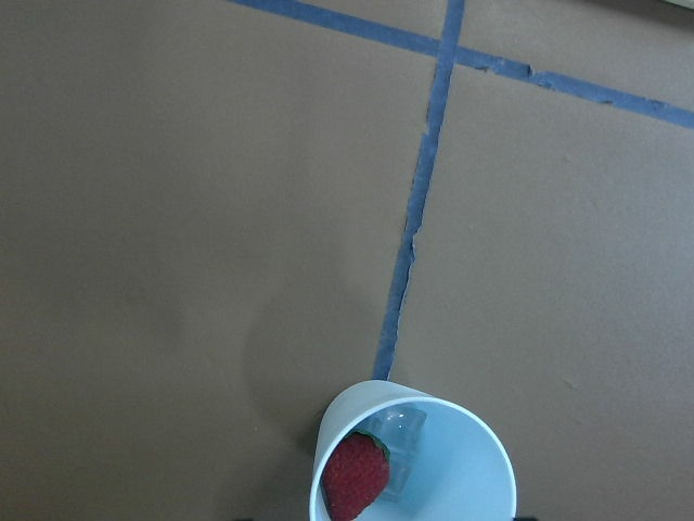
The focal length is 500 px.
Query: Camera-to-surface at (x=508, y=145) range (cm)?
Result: Approx. 27.9 centimeters
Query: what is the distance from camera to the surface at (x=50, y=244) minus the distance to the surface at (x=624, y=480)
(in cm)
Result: Approx. -3.9 centimeters
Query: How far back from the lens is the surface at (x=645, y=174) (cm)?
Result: Approx. 29.0 centimeters
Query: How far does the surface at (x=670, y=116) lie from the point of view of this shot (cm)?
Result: Approx. 29.3 centimeters
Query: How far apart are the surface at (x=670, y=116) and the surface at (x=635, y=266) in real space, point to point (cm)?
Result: Approx. 9.0 centimeters
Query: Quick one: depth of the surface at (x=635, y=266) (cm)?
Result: Approx. 28.8 centimeters
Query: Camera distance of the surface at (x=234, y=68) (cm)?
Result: Approx. 25.9 centimeters
